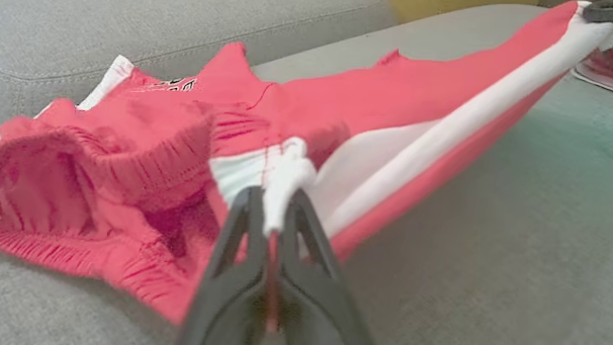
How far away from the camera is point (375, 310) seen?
20.2cm

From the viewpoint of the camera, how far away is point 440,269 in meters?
0.22

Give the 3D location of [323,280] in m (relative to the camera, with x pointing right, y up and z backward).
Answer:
(0.003, -0.018, -0.081)

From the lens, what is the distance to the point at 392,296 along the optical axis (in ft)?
0.68

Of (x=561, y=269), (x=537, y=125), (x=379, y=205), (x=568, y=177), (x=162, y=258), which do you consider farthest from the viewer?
(x=537, y=125)

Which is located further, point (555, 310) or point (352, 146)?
point (555, 310)

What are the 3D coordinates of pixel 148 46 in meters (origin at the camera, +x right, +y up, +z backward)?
(-0.159, 0.127, -0.484)

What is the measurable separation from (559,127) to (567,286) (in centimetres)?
14.8

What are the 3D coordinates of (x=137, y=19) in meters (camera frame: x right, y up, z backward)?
(-0.176, 0.159, -0.500)

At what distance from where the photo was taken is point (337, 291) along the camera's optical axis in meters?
0.08

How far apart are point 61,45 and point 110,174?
34.3 cm

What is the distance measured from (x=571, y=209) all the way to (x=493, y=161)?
0.05m

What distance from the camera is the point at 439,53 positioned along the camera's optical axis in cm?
43.5

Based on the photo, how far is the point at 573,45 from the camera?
0.26 metres

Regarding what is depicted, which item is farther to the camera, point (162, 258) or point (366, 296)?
point (366, 296)

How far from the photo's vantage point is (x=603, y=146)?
327 mm

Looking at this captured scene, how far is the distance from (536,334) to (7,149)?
224 millimetres

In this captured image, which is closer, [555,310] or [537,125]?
[555,310]

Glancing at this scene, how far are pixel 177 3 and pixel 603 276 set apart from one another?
472 millimetres

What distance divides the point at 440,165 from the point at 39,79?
1.319 ft

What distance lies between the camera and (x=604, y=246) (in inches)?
9.83

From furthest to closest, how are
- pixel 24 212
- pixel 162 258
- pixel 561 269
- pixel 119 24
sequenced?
pixel 119 24
pixel 561 269
pixel 24 212
pixel 162 258

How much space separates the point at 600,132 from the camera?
342 millimetres
